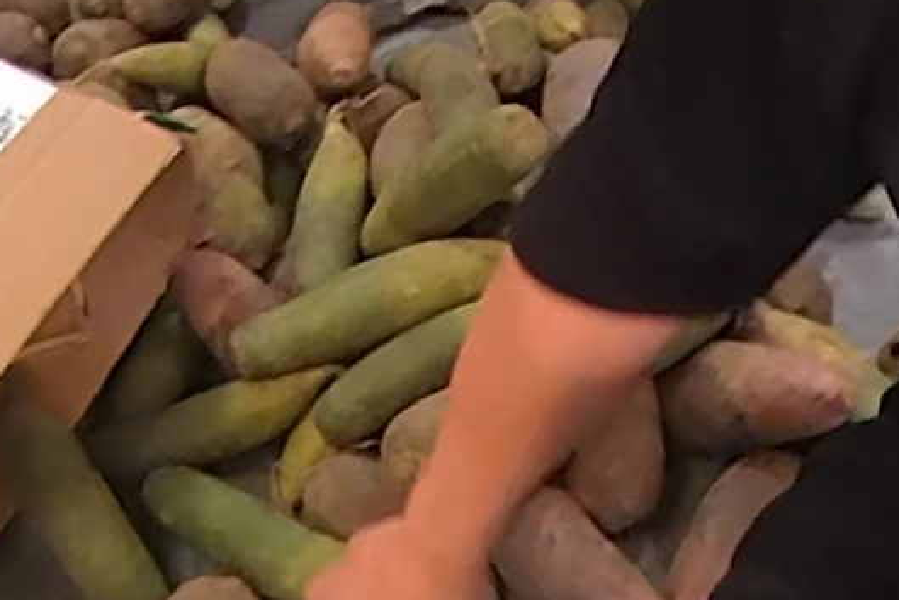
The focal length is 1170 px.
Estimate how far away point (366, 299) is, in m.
0.80
